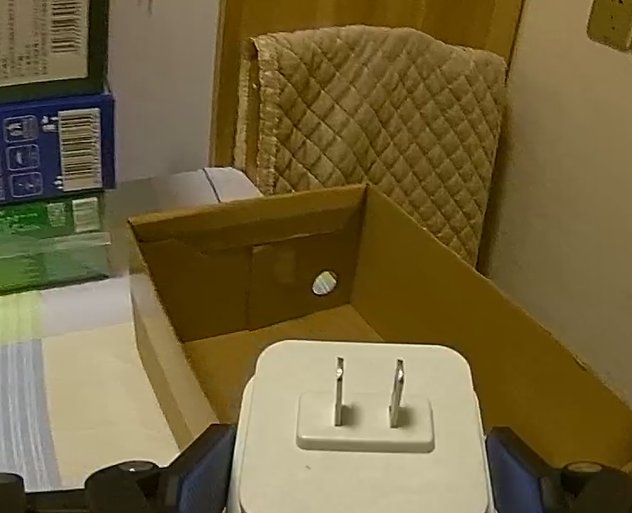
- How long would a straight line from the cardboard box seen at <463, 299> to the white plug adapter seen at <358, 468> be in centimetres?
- approx. 33.8 cm
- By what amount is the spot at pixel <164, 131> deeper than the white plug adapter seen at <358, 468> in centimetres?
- approx. 91.3 cm
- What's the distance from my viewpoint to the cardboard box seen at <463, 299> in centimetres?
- approx. 44.9 cm
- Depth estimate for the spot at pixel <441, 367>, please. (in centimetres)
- approx. 15.1 cm
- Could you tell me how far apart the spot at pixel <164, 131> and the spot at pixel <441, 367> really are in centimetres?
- approx. 96.6 cm
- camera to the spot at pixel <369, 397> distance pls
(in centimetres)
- approx. 14.1 cm
